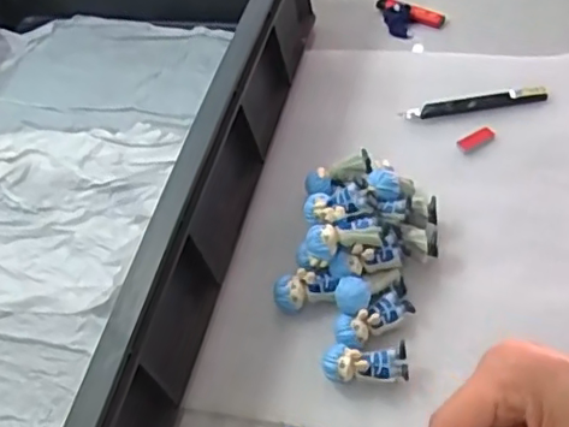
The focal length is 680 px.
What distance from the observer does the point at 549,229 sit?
1.854 feet

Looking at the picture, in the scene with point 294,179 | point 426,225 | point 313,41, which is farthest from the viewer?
point 313,41

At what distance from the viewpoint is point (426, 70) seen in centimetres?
66.8

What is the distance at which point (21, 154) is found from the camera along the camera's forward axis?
0.71m

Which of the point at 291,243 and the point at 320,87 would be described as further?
the point at 320,87

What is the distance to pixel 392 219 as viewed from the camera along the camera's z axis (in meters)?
0.54

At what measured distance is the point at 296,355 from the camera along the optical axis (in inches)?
20.87

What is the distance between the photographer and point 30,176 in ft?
2.27

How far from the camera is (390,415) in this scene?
497mm

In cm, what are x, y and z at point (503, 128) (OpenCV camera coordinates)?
(20.5, -8.0, 62.5)

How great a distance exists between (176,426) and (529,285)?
0.30 metres

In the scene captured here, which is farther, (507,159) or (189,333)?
(507,159)

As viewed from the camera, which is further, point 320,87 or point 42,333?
point 320,87

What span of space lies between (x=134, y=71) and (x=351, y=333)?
1.364 feet

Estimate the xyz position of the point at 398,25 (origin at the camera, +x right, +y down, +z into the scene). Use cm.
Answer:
(12.5, -20.5, 73.2)

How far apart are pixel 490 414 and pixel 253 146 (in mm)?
401

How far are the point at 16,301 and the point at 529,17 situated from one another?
0.59 m

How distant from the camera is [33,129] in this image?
73.7 centimetres

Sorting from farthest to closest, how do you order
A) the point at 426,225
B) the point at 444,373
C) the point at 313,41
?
the point at 313,41 > the point at 426,225 > the point at 444,373

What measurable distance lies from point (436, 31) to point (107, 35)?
0.39 meters

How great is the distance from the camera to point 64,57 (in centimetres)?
81.4

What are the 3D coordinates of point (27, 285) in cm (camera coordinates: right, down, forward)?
(-22.7, 6.4, 61.8)

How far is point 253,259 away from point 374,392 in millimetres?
156
